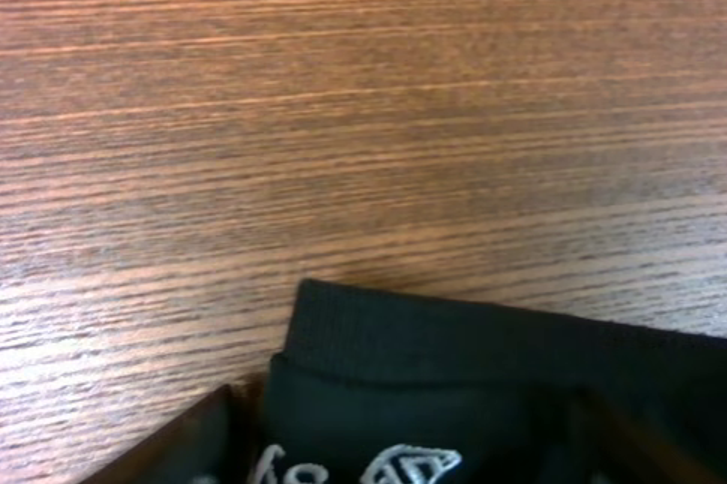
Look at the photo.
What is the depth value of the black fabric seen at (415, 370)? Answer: 9.9 centimeters.
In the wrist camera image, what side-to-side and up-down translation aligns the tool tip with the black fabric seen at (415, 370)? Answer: Right 0.2 centimeters; up 0.4 centimeters.
